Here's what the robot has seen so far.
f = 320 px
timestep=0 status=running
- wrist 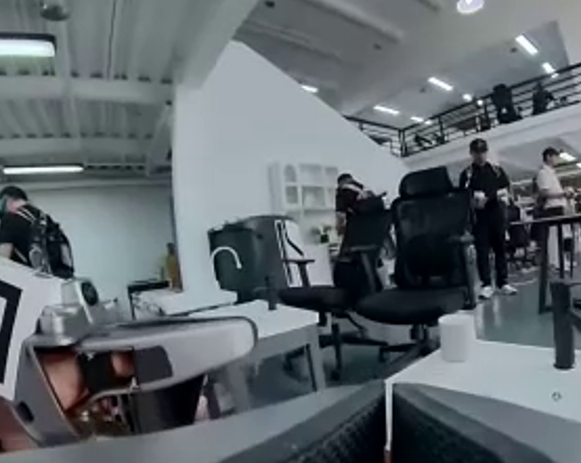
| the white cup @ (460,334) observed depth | 0.66m |
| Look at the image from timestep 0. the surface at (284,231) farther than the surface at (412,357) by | 1.49m |
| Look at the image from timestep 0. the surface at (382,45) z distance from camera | 7.73m |
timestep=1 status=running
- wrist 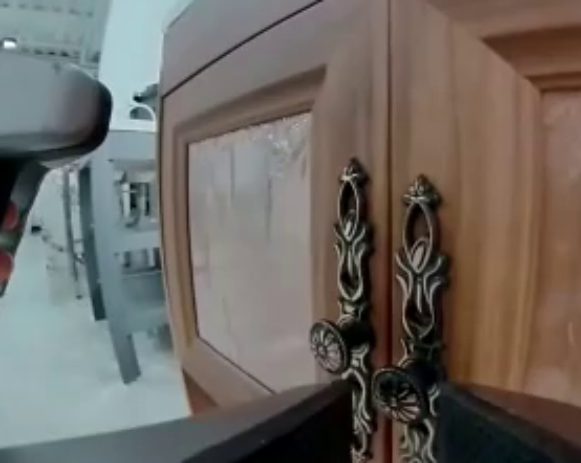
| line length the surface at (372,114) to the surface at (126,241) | 1.11m |
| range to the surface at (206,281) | 0.30m |
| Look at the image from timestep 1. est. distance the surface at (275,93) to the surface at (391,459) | 0.21m |
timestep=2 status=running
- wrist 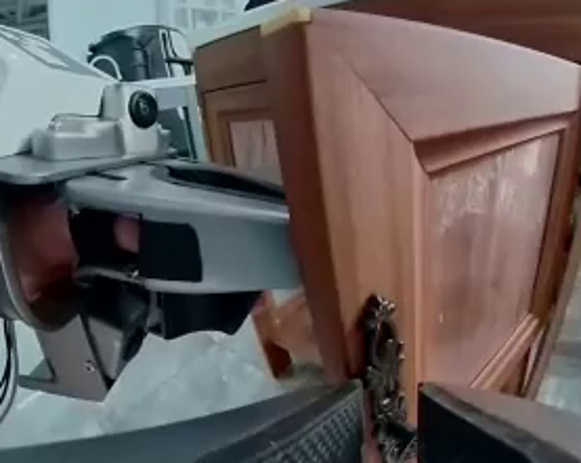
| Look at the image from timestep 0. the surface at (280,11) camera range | 6.62m |
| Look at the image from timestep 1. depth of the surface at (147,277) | 1.62m |
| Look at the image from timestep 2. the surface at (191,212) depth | 0.12m |
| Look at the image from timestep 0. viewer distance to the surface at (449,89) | 7.40m |
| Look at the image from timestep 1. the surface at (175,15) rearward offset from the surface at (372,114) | 0.19m |
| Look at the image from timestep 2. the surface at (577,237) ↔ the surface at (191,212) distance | 0.33m |
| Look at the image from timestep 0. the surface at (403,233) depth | 1.98m |
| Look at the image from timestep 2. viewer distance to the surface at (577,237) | 0.23m |
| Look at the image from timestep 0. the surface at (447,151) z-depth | 6.68m |
